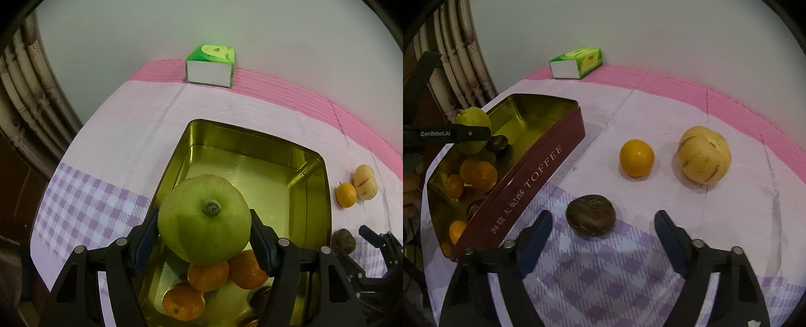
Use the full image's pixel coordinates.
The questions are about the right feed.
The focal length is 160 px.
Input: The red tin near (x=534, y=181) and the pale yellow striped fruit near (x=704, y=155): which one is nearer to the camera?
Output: pale yellow striped fruit
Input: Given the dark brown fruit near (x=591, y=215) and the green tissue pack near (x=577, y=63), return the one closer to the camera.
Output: dark brown fruit
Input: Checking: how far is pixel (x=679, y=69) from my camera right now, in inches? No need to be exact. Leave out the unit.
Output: 12
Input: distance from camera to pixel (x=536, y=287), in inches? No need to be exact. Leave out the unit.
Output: 4
